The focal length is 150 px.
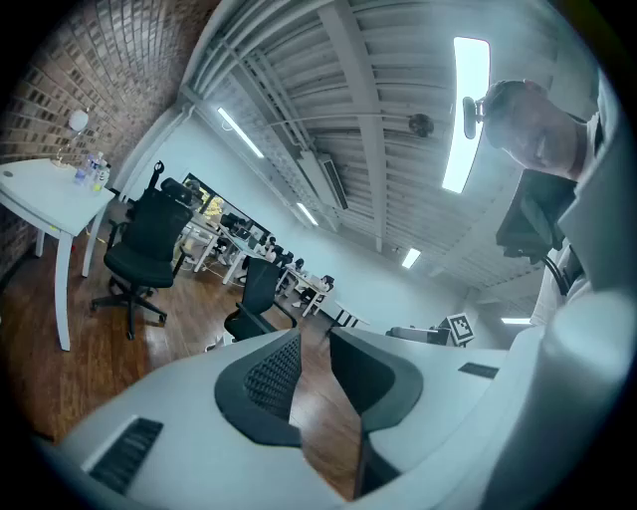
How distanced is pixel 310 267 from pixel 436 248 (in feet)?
12.412

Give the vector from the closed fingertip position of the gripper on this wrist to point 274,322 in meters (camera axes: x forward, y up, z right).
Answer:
(2.315, -1.212, -0.690)

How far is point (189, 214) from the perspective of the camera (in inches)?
48.37

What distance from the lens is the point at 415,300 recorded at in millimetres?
3758

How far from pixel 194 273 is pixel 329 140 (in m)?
3.099

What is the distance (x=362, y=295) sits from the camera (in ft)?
14.203

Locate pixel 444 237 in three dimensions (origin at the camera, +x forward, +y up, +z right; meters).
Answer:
(2.544, 0.258, 2.739)

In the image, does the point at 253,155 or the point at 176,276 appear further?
the point at 253,155

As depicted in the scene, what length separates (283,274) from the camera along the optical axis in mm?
4233

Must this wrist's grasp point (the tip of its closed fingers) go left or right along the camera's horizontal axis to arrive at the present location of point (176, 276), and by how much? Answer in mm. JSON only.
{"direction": "left", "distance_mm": 1881}

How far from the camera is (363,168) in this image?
2.347 m

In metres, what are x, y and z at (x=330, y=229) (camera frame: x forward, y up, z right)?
(5.229, 0.720, 0.620)

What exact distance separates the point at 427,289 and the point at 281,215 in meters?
5.309

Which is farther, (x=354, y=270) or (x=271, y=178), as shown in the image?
(x=354, y=270)

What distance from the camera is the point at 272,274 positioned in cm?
139.0

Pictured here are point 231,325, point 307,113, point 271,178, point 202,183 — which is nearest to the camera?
point 231,325

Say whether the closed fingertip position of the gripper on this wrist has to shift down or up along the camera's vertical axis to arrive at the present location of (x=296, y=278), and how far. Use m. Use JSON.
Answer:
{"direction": "down", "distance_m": 0.765}

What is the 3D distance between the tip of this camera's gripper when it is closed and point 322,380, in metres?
2.235

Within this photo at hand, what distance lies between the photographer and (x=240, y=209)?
4.236 metres

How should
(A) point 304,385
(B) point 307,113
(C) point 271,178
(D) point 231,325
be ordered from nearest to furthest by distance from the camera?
(D) point 231,325 < (A) point 304,385 < (B) point 307,113 < (C) point 271,178

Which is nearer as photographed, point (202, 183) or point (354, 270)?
point (202, 183)

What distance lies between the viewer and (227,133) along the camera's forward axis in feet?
7.978

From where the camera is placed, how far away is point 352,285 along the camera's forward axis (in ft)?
14.745

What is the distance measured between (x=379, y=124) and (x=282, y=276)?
3897 mm

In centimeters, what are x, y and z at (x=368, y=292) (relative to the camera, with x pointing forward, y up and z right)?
(430.9, -129.3, 168.5)

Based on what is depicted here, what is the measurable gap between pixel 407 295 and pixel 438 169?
3588 mm

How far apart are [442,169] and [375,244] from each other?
3368mm
